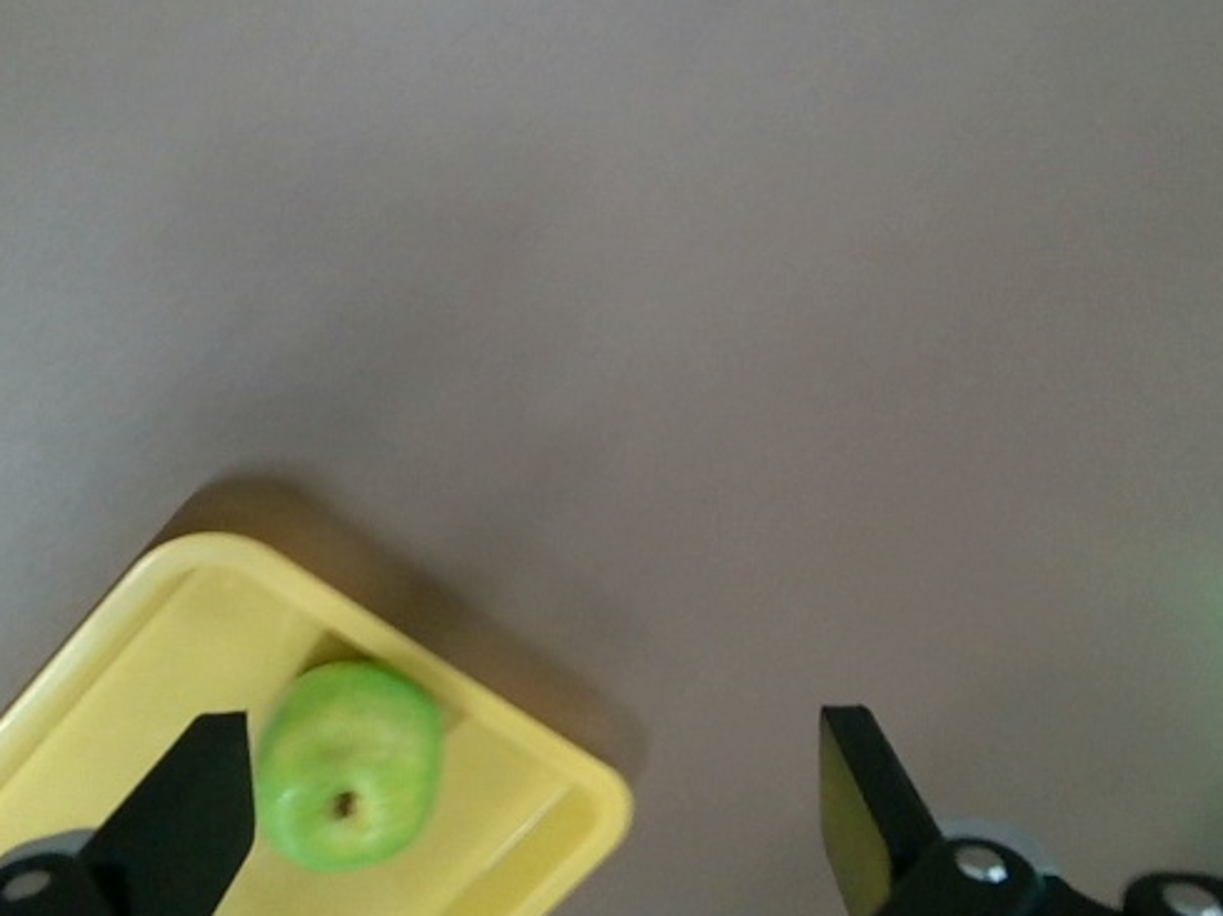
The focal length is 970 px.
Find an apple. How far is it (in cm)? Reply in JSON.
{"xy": [353, 745], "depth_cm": 37.4}
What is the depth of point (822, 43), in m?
0.386
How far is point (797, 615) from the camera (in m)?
0.479
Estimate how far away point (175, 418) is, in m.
0.390
